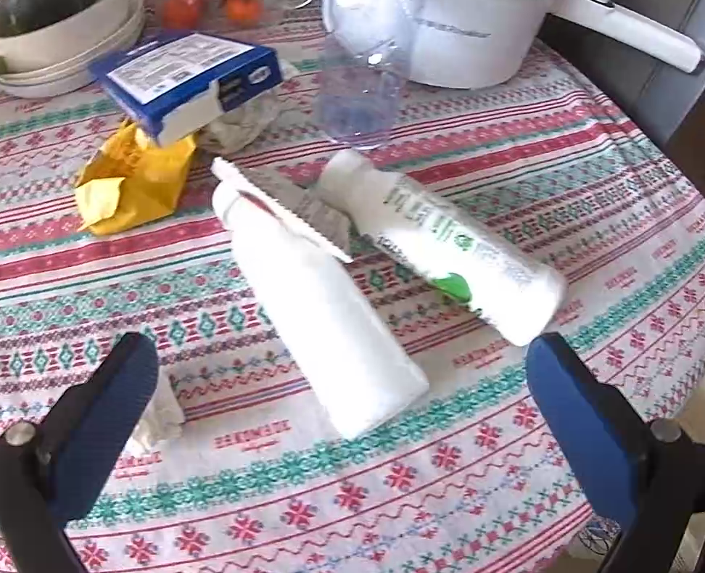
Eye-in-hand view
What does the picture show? A gripper's two fingers reach over a table with a patterned cloth, holding white bottles, a crumpled yellow wrapper, a blue and white box, a clear container, bowls and a white pot.
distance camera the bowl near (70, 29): 255 mm
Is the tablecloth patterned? Yes, it's patterned.
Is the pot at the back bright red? No, the pot is white.
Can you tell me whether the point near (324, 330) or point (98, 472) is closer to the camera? point (98, 472)
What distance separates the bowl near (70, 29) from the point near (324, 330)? 303 mm
